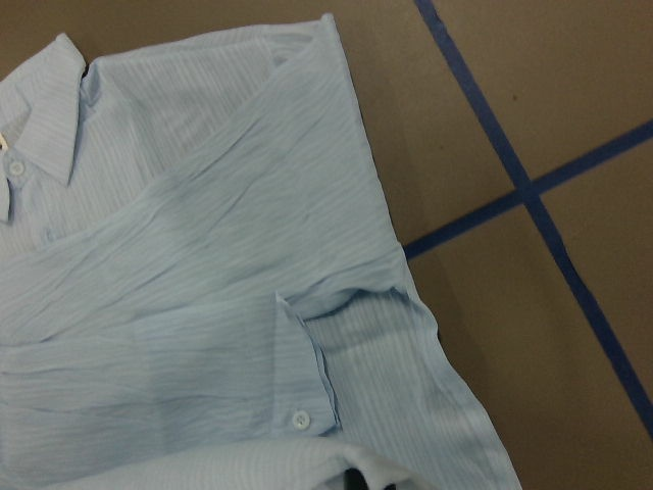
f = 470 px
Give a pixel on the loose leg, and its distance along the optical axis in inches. This image doesn't seem to have a loose leg in it.
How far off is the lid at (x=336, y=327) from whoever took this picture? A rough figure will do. I'd need a view that shows the lid, and this one doesn't.
